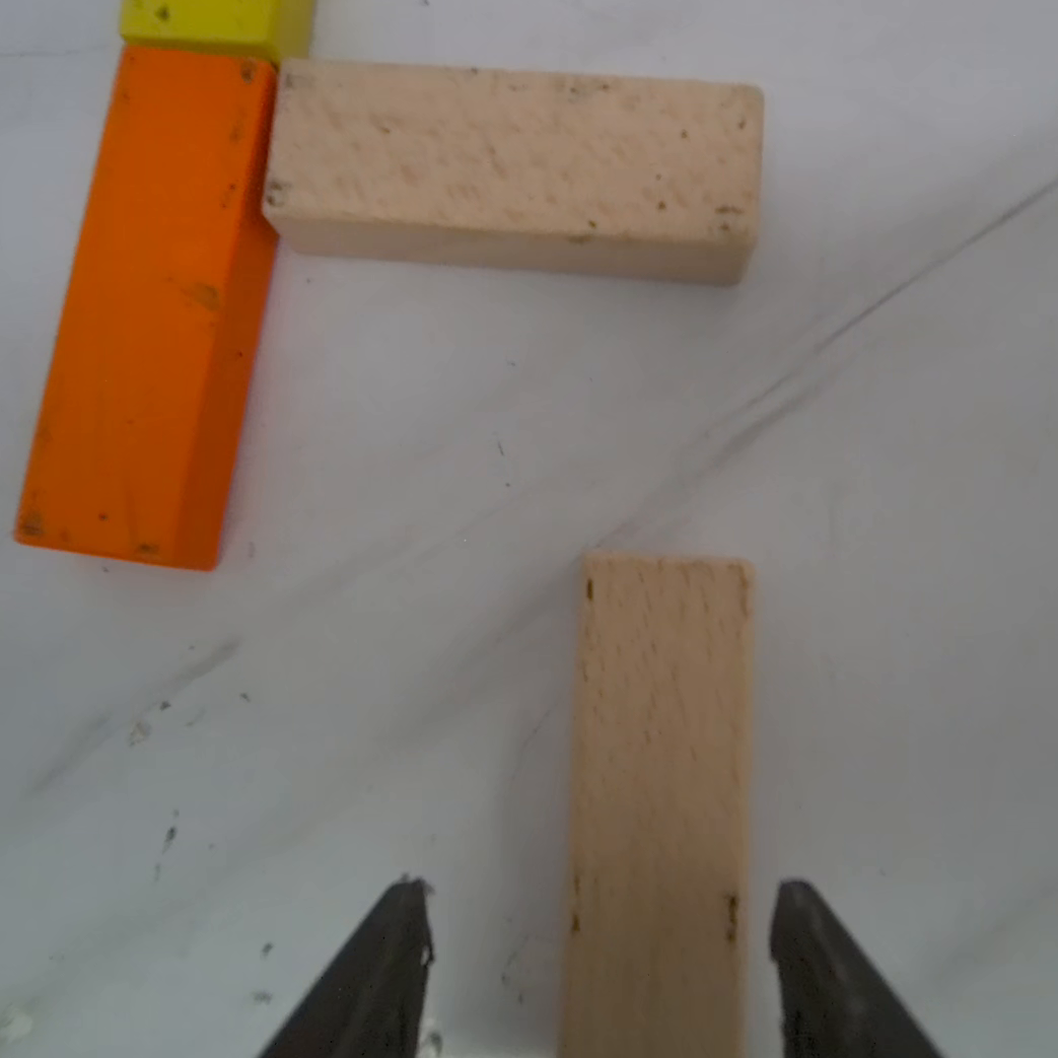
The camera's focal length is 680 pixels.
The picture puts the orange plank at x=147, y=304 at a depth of 11.6 centimeters.
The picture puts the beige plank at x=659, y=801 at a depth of 10.3 centimeters.
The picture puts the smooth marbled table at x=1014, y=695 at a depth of 11.9 centimeters.
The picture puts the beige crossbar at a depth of 11.9 centimeters.
